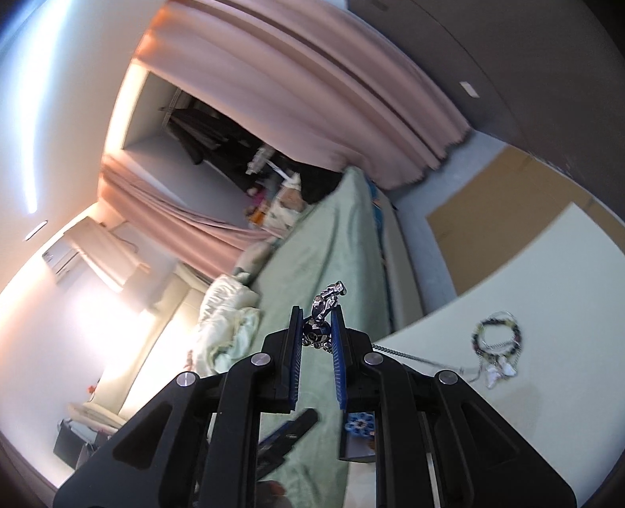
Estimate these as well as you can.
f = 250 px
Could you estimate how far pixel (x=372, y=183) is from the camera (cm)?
148.1 cm

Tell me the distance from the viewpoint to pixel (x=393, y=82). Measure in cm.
115.2 cm

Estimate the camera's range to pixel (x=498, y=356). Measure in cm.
20.9 cm

